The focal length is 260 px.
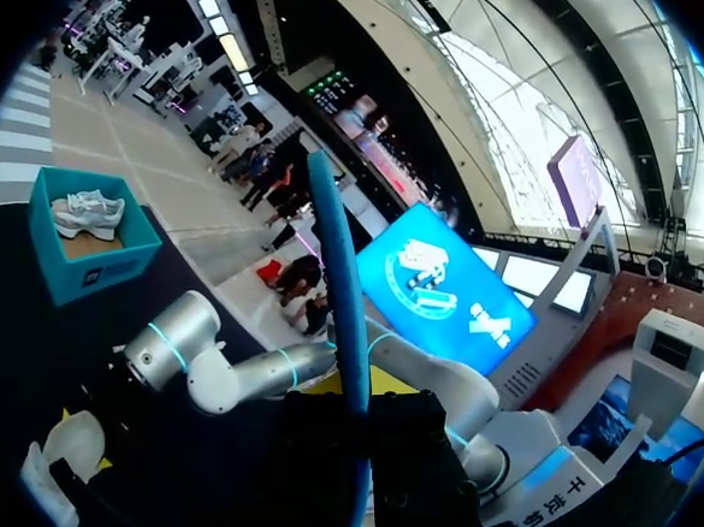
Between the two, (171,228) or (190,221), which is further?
(190,221)

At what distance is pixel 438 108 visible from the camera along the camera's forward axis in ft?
15.97

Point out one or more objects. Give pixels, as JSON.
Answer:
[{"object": "insole", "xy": [341, 288]}]

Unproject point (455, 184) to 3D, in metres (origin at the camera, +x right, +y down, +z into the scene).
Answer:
(2.651, -2.053, 5.975)

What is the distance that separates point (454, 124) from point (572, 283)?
453.7 cm

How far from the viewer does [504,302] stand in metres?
1.23

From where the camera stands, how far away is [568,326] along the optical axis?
1.90 m

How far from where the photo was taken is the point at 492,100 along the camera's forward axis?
378.0 cm

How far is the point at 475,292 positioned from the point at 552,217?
14.116ft

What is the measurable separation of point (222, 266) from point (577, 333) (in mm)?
4131

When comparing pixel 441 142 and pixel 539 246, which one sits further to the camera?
pixel 441 142

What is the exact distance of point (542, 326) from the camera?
86.99 inches

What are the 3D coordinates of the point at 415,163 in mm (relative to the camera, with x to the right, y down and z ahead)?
(1641, -2633, 6142)

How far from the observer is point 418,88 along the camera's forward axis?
4.72 m

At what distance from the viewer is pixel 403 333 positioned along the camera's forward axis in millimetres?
1357

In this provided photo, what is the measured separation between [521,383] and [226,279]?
3.47 m

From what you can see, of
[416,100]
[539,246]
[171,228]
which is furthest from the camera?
[416,100]

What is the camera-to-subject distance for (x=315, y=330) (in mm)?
3347
